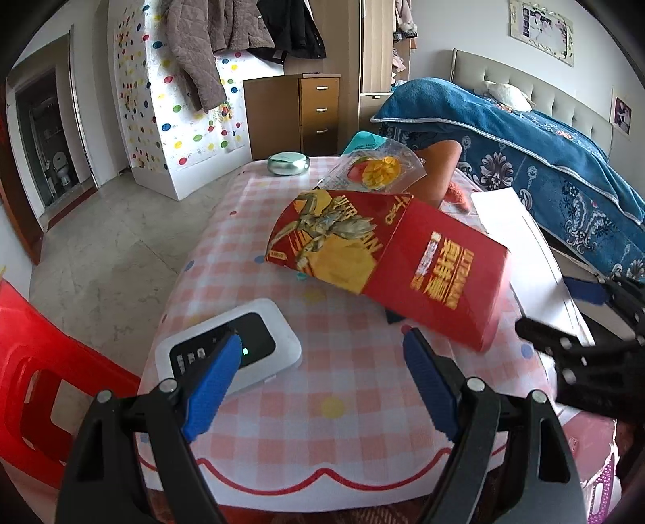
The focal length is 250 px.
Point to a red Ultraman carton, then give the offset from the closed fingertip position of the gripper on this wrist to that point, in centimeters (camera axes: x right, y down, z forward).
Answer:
[403,258], offset (5.2, -4.3, 2.0)

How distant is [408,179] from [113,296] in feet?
3.457

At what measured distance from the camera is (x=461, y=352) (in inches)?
5.99

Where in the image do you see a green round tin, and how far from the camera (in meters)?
(288, 163), 0.345 meters

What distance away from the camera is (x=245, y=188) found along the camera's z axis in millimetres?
334

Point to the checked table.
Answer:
[323, 403]

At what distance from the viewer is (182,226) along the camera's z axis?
102.1 cm

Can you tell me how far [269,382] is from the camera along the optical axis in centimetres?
14.1

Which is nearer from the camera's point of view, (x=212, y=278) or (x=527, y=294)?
(x=527, y=294)

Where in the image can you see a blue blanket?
(544, 161)

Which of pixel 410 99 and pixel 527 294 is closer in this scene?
pixel 527 294

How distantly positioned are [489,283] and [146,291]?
0.968m

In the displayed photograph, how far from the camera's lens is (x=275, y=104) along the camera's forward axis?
1.160 meters

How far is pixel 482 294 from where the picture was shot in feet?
0.439

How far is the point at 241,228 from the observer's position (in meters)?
0.259

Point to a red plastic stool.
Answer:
(48, 387)

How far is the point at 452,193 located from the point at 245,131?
154.4cm

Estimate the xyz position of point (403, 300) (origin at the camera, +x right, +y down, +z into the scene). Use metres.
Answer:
(0.050, 0.017, 0.145)

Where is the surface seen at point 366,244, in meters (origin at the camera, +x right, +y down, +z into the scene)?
(0.030, -0.018, 0.162)

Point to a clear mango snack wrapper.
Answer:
(375, 169)

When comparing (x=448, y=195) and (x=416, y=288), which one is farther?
(x=448, y=195)

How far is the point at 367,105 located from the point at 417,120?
1197mm

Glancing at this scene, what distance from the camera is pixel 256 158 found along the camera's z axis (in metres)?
1.496
